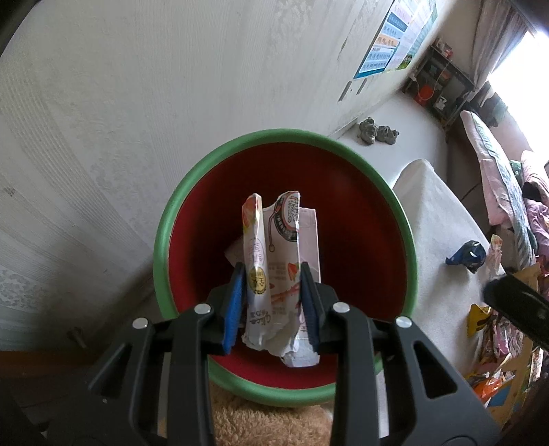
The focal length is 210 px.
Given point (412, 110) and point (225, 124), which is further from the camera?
point (412, 110)

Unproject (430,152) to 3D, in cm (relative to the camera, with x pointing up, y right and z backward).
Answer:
(48.5, 120.7, -123.9)

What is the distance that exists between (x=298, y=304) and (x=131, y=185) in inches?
9.73

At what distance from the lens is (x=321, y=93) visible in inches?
18.39

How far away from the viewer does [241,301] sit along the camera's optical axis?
3.88 inches

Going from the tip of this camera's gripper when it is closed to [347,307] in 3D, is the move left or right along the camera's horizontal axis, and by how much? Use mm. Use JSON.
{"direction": "right", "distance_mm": 31}

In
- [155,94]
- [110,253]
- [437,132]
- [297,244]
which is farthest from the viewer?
[437,132]

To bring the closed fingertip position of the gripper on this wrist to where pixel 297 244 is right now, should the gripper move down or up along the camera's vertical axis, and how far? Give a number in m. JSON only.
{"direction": "up", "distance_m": 0.020}

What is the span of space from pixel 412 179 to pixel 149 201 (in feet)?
1.440

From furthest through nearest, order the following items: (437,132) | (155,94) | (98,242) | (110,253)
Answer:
(437,132), (110,253), (98,242), (155,94)

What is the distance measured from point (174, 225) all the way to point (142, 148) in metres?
0.120

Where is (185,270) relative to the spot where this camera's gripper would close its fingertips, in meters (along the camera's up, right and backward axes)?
(-0.019, -0.086, -0.059)

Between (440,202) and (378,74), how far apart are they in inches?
29.83

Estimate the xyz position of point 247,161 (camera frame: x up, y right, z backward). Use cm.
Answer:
(5.6, -2.7, -21.3)

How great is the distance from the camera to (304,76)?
0.347 meters

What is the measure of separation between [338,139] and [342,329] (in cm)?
104.4

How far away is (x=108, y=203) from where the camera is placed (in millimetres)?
208

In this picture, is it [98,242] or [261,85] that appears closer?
[98,242]

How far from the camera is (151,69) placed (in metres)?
0.137

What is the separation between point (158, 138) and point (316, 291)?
0.236 metres

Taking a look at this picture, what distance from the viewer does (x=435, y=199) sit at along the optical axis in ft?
0.913

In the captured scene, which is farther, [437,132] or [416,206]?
[437,132]

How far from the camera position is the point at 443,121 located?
1.688 metres

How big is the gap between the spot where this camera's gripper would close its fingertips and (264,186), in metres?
0.143

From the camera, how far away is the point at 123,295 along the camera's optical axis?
377mm

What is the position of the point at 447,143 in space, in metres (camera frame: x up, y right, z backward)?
(0.720, 1.722, -1.466)

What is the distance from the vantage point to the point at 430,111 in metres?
1.749
